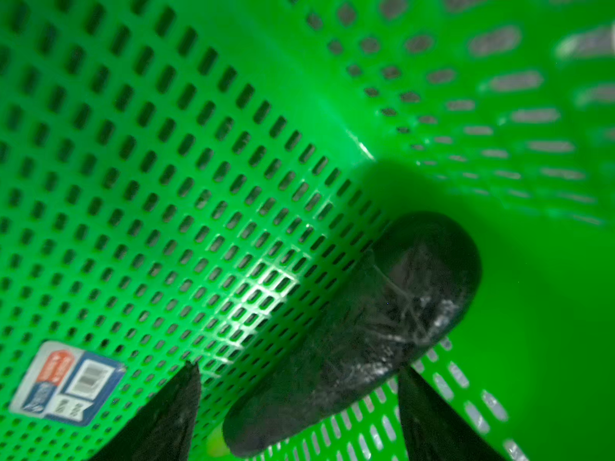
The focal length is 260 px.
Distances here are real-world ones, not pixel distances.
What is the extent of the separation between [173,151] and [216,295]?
2.43 inches

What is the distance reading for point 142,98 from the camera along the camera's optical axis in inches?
3.09

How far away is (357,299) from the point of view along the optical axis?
120 mm

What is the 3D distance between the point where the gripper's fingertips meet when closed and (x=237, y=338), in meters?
0.049

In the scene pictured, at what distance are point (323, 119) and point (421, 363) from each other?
11.9 centimetres

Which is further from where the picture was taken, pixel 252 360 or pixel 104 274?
pixel 252 360

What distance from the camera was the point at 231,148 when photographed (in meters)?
0.090

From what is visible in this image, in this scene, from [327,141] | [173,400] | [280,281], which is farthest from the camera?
[280,281]

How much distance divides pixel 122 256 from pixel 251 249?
4.9cm

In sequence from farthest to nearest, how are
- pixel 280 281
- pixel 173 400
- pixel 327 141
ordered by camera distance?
pixel 280 281
pixel 327 141
pixel 173 400

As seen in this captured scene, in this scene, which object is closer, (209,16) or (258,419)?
(209,16)

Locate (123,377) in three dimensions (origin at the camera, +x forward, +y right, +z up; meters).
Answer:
(0.127, -0.092, -0.068)

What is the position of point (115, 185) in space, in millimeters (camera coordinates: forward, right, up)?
(87, -66, 15)

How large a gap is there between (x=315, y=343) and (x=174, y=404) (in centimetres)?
7.3

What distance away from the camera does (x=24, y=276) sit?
0.095 m

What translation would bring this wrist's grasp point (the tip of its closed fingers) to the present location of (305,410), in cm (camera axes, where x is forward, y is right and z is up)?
(3.3, 0.1, -3.2)

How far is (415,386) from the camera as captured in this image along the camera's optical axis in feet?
0.272

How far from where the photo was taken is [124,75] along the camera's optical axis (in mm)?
75

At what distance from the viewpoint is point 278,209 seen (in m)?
0.104

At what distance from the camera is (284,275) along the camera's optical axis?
4.68 inches

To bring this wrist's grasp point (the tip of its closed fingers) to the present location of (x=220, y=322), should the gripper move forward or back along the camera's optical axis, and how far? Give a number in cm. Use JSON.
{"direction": "forward", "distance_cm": 2.8}

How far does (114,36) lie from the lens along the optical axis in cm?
7.0

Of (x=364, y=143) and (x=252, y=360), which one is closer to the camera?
(x=364, y=143)

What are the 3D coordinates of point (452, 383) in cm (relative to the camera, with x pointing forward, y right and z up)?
(12.0, 6.6, -6.5)

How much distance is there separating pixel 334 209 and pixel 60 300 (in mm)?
116

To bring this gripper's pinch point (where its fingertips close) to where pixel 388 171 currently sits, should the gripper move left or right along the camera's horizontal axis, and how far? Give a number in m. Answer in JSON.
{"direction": "right", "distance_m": 0.035}

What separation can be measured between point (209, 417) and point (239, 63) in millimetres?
104
